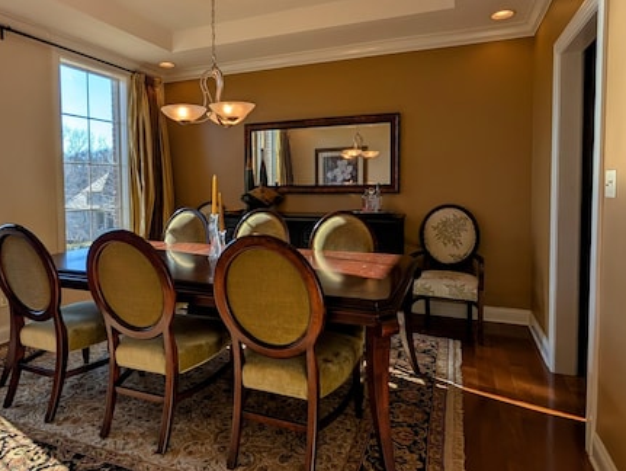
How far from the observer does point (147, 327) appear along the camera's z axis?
1994mm

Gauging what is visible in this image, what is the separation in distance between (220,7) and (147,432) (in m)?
3.10

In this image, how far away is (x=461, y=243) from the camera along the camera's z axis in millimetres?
3768

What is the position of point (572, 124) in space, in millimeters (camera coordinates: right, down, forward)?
(1565, -682, 2655)

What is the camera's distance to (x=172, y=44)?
12.9ft

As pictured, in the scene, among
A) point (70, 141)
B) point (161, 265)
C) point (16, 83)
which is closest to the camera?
point (161, 265)

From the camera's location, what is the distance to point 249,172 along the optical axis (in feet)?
14.5

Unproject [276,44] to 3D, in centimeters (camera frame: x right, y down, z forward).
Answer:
(-33, -174, 377)

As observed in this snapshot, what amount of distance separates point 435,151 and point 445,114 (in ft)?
1.11

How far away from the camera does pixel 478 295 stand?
10.9 ft

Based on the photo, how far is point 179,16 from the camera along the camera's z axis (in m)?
3.57

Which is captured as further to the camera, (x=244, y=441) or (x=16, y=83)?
(x=16, y=83)

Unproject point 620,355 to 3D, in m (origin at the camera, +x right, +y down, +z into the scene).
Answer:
(1.12, 0.43, 1.69)

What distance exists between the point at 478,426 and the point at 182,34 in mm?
3883

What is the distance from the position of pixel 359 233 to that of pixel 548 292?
1.34 metres

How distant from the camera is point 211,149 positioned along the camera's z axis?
463 cm

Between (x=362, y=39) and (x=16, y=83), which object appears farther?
(x=362, y=39)

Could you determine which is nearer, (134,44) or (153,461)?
(153,461)

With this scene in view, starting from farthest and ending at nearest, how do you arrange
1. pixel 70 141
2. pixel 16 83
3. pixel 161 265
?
pixel 70 141 > pixel 16 83 > pixel 161 265

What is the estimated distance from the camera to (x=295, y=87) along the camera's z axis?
13.8 ft

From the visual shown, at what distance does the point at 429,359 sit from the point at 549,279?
95 centimetres

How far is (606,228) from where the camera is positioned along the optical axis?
1.84 meters

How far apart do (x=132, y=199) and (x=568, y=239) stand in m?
3.76
